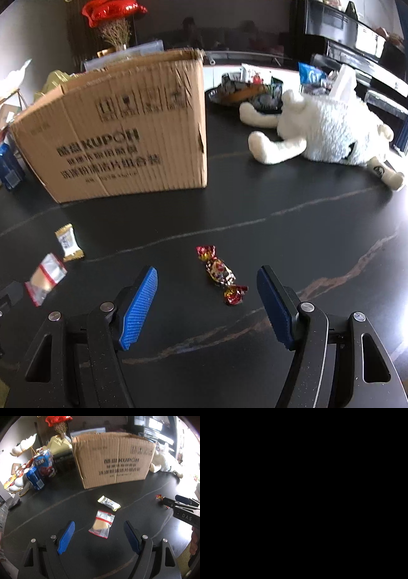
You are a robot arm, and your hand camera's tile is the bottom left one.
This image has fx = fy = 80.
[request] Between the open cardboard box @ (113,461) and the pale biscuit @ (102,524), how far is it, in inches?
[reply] Somewhere around 6.1 inches.
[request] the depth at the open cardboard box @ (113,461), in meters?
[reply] Maybe 0.173 meters.
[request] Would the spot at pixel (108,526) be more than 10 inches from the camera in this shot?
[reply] No.
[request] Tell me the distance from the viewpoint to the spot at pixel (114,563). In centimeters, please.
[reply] 12.0 centimeters or so.
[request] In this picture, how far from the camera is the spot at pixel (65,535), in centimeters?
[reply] About 7.9 centimeters.
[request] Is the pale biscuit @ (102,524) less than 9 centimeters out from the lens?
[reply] No.
